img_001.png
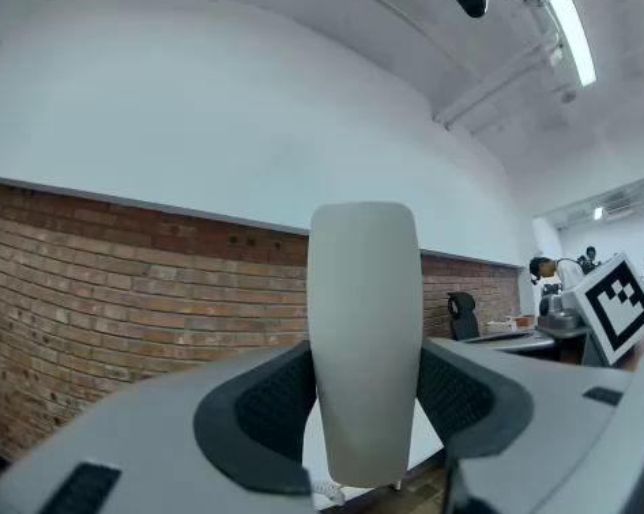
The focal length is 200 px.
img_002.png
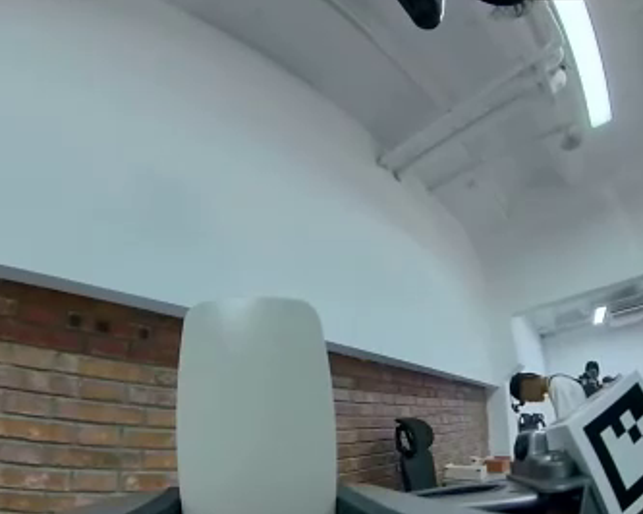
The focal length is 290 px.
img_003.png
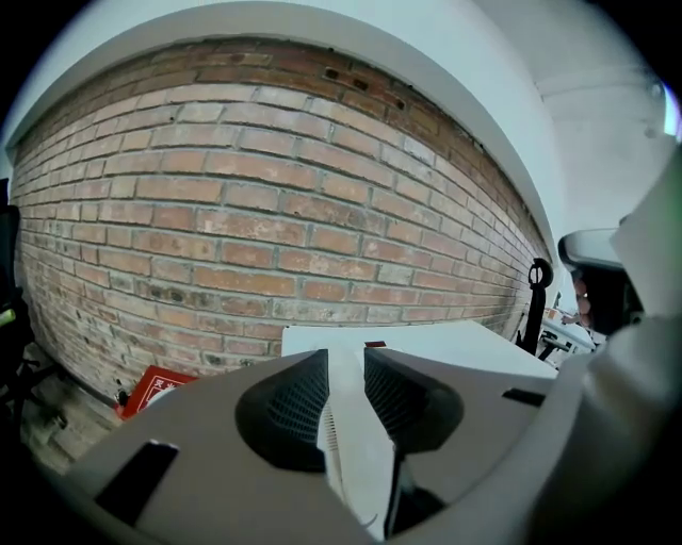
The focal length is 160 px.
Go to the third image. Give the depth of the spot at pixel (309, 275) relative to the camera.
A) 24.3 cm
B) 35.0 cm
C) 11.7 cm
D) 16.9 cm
B

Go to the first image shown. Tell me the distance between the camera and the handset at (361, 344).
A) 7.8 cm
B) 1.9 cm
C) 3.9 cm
A

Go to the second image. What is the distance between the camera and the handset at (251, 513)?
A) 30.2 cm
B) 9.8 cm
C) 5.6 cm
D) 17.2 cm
C

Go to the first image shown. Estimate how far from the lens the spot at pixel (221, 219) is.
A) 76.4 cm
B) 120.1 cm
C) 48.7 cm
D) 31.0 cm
A

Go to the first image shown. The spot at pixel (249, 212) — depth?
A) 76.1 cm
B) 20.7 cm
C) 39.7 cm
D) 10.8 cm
A

